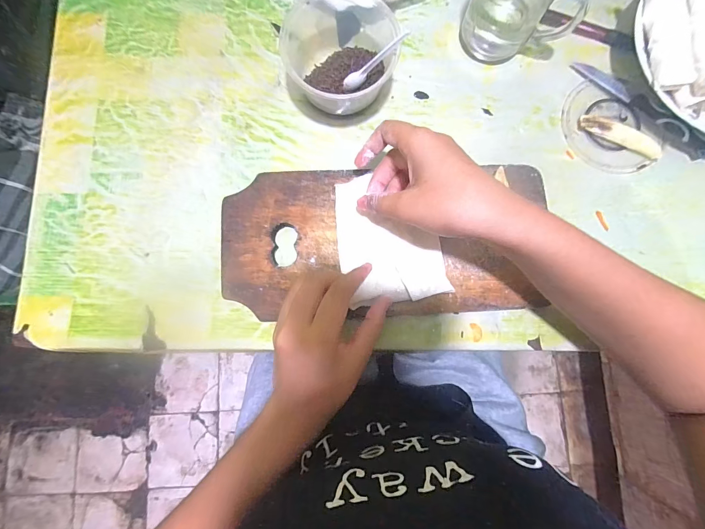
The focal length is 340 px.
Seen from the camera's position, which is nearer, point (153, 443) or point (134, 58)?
point (134, 58)

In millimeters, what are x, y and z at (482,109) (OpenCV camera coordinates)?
(133, -158, 352)

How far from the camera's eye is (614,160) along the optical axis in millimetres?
343

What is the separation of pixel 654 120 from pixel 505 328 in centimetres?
25.7

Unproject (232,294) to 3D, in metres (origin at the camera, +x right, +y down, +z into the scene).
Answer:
(-0.107, 0.026, 0.309)

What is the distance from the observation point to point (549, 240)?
213 mm

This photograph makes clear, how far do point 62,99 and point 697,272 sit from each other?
2.121 ft

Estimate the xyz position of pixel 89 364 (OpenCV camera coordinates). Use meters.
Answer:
(-0.791, 0.302, 1.034)

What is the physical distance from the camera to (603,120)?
34.0cm

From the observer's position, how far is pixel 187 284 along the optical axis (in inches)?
12.78

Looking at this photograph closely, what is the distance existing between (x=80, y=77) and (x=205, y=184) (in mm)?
177

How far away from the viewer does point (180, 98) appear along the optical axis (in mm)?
351

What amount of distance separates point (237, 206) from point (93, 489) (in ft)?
3.815

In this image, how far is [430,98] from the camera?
0.353 meters

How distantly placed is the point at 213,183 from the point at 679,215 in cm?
45.7

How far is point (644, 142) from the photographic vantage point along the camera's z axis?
33.9 centimetres

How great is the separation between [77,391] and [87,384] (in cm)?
3.5

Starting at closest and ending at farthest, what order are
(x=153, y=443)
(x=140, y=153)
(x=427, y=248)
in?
(x=427, y=248)
(x=140, y=153)
(x=153, y=443)

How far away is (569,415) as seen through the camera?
1016mm

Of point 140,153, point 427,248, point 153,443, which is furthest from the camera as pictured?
point 153,443

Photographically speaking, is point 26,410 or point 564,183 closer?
point 564,183

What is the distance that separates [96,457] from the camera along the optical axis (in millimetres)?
1006

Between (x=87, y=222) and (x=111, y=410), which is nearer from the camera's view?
(x=87, y=222)
